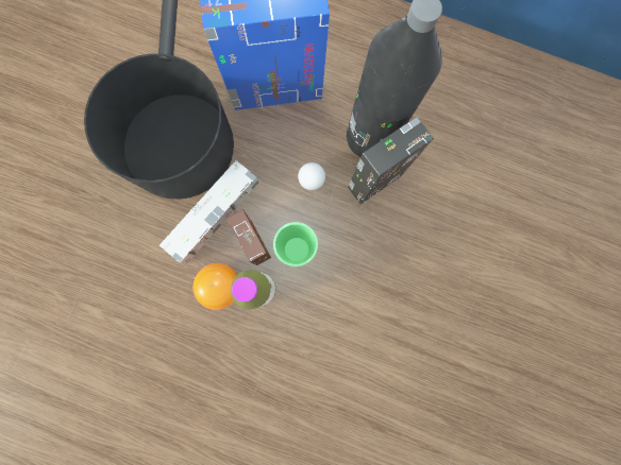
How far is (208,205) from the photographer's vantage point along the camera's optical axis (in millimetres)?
616

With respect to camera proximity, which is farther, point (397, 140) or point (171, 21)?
point (171, 21)

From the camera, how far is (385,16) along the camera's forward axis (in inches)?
28.00

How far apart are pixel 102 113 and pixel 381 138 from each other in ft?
1.427

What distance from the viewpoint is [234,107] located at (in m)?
0.669

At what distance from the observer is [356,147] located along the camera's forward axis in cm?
64.1

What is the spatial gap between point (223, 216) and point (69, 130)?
325 mm

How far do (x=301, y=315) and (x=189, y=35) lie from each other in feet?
1.803

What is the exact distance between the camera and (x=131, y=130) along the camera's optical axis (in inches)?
26.22

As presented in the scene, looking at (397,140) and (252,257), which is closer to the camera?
(397,140)

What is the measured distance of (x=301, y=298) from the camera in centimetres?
63.1

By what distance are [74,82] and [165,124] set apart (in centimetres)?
18.6

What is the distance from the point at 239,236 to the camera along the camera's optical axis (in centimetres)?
55.9

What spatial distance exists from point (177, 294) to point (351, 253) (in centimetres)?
30.2

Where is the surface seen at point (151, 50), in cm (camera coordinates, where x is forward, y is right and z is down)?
(69.4, -29.1, -33.4)

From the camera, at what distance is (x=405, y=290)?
25.03 inches

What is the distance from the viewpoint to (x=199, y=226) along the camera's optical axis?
61.0 cm

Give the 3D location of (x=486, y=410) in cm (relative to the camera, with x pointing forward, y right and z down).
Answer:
(60.9, 28.7, 29.1)

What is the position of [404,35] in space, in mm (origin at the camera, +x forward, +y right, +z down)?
(394, 98, -205)

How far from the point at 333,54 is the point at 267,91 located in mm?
161
